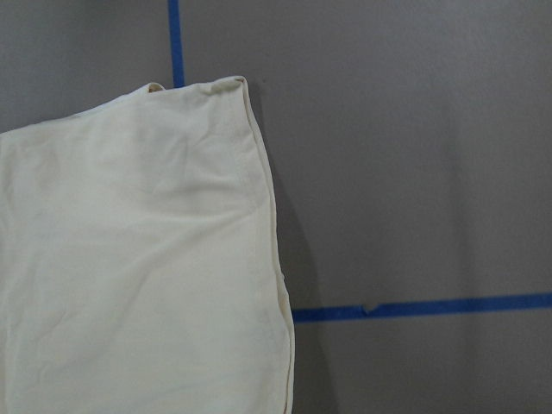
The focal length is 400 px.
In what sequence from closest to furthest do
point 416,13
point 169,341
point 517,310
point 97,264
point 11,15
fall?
point 517,310
point 416,13
point 169,341
point 97,264
point 11,15

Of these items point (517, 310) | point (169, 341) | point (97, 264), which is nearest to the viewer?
point (517, 310)

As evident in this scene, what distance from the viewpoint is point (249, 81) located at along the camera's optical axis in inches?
12.64

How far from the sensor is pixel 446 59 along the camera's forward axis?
0.277 meters

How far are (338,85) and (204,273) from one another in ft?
0.579

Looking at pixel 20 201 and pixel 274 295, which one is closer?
pixel 274 295

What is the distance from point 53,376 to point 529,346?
0.365 metres

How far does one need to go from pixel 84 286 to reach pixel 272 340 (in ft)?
0.562

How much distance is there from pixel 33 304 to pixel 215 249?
0.589 feet

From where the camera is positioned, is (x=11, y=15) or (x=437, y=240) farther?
(x=11, y=15)

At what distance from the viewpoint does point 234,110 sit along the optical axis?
31.1cm

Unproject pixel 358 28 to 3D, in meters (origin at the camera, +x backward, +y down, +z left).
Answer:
(-0.297, -0.132, -0.061)

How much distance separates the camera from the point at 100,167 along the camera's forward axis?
0.342 meters

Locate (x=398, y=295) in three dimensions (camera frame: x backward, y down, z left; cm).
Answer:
(-28.2, 6.3, -8.6)

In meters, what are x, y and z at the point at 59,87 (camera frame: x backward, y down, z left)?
(-0.376, -0.112, 0.205)

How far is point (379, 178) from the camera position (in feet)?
0.946

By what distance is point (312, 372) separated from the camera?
0.974 ft

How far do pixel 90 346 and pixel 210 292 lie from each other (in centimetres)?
11.7

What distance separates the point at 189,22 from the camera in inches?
13.36

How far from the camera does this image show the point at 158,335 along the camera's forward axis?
320 mm

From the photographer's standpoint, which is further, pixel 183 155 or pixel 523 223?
pixel 183 155

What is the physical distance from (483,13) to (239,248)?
0.784 ft

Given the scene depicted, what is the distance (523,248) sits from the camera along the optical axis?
0.863 ft
